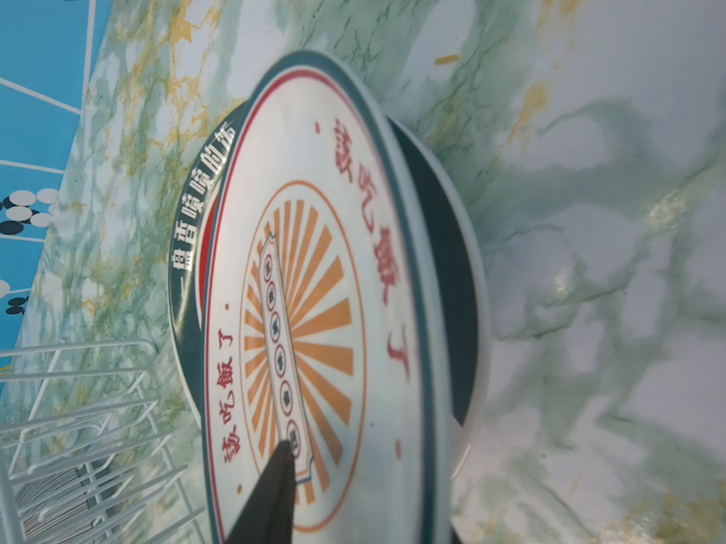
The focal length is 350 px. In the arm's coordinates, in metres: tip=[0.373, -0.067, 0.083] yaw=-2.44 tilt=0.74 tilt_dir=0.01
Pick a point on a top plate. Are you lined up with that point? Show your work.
Top plate: pixel (298, 303)
Going straight down, the gripper lands at: (430, 377)
Offset right in the image ≈ -0.032 m
Offset up in the image ≈ 0.034 m
Image right, in the arm's axes = (cos(yaw), sin(yaw)) = (cos(-2.44), sin(-2.44)) = (-0.764, -0.645)
Image up, in the arm's axes = (-sin(yaw), cos(yaw)) = (0.645, -0.764)
Move = offset right · image right + offset up · image up = -0.032 · (-0.764, -0.645) + 0.034 · (0.645, -0.764) = (0.046, -0.005) m
New position = tip + move = (0.373, -0.067) + (0.046, -0.005) = (0.419, -0.072) m
Distance to move = √(0.046² + (-0.005)²) = 0.046 m
Lined up (within 0.02 m)? 0.046 ≥ 0.02, so no
